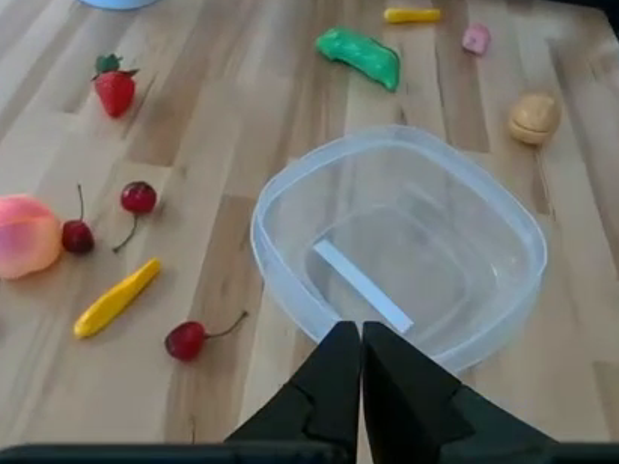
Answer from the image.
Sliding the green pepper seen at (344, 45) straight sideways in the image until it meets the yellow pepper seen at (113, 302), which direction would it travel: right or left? Left.
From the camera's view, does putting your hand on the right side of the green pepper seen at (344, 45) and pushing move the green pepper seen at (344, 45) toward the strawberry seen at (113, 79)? Yes.
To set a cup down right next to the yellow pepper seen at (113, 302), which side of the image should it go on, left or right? Left.
